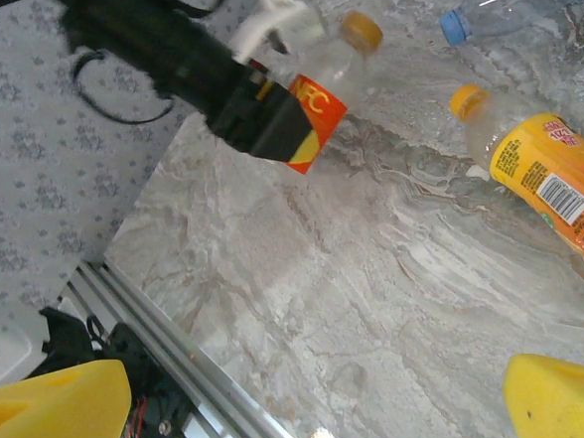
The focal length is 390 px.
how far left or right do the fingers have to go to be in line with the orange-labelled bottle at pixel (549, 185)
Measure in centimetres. 16.0 right
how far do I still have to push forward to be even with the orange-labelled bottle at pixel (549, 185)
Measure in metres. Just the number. 0.177
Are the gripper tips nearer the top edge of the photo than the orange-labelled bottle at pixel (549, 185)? no
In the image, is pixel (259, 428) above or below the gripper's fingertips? below
